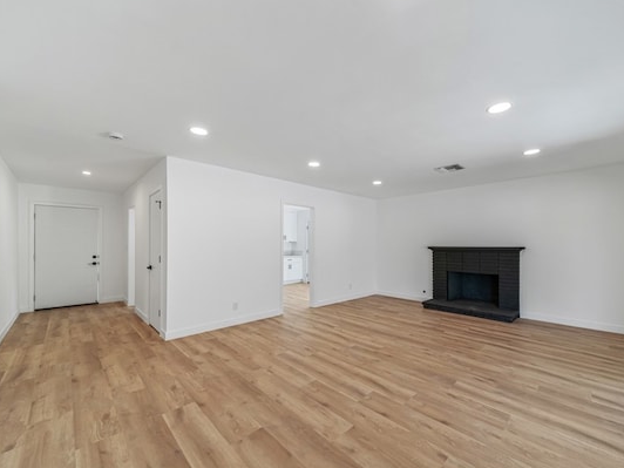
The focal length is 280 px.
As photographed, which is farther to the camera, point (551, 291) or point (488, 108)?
point (551, 291)

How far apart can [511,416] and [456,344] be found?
1516mm

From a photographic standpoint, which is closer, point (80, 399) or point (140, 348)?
point (80, 399)

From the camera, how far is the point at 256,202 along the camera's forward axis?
15.8ft

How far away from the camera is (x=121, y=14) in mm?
1490

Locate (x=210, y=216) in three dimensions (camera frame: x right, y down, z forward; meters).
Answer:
(-1.47, -0.25, 4.30)

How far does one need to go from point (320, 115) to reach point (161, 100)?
50.2 inches

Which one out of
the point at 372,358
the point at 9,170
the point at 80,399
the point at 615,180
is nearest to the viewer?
the point at 80,399

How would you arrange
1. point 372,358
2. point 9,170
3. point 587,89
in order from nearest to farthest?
point 587,89, point 372,358, point 9,170

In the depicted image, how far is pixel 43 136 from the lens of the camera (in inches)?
130

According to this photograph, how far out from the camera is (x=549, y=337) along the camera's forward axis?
356 cm

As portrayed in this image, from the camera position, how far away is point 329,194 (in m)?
6.07

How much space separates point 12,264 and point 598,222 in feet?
30.4

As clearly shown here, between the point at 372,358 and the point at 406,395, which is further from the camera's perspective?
the point at 372,358

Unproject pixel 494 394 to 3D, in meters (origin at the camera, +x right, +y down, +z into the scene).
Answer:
(1.56, 1.37, 2.23)

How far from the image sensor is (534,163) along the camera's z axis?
375cm

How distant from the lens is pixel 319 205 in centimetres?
587

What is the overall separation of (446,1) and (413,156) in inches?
96.1

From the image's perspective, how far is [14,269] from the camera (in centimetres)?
523

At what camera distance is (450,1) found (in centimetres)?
128

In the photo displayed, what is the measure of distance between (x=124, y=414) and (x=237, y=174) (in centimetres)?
332

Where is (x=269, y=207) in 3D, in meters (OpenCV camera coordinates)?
(-0.71, -0.46, 5.01)

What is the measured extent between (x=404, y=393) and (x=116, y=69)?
321 cm
